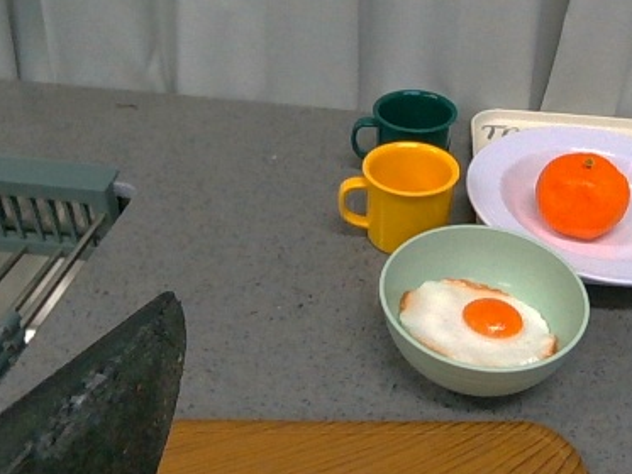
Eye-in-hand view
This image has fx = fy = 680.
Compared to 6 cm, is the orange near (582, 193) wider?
Yes.
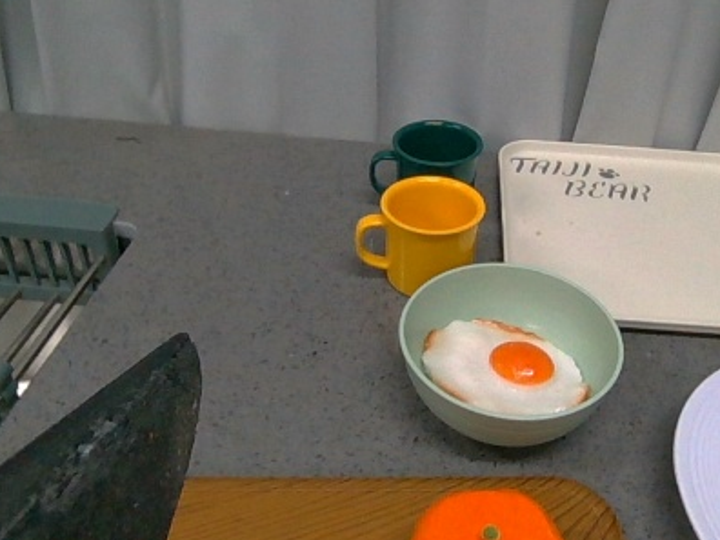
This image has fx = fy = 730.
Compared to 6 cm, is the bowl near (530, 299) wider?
Yes.
